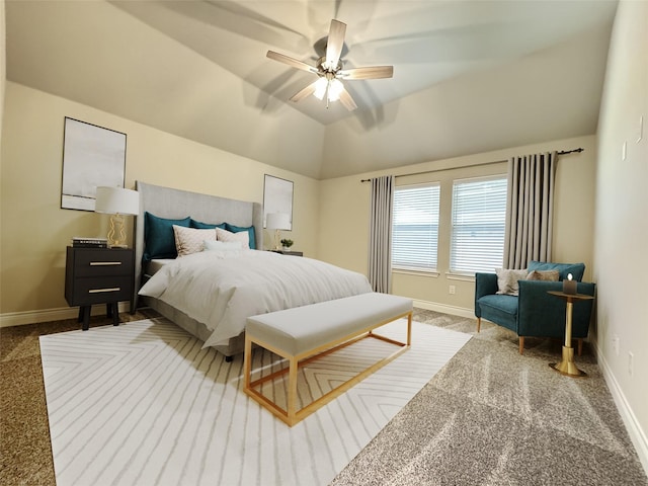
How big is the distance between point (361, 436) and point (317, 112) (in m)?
4.40

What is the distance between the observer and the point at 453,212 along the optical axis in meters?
4.35

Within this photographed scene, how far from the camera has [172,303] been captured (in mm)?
2559

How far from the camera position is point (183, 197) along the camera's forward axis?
3.98 meters

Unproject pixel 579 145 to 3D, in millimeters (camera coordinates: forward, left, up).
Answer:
(3363, -3061, 1170)

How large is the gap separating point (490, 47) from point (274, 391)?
371cm

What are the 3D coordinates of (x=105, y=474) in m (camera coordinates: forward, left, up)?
(1.13, 0.88, -0.93)

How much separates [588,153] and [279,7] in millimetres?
3748

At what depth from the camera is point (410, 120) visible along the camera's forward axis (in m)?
4.16

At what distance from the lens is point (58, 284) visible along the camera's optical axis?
122 inches

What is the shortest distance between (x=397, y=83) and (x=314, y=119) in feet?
5.35

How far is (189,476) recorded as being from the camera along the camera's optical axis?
3.73ft

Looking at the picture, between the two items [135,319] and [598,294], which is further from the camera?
[135,319]

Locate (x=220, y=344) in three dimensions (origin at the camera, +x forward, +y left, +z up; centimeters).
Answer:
(208, 77, -75)

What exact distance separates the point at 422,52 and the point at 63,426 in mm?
4080

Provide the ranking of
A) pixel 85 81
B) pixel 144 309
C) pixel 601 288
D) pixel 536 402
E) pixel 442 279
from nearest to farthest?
pixel 536 402
pixel 601 288
pixel 85 81
pixel 144 309
pixel 442 279

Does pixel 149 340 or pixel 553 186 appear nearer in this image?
pixel 149 340

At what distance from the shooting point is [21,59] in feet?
8.82

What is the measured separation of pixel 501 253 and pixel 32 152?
18.7ft

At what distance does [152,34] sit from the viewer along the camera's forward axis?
2.88m

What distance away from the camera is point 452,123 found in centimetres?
389

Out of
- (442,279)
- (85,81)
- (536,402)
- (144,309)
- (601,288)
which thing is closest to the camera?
(536,402)
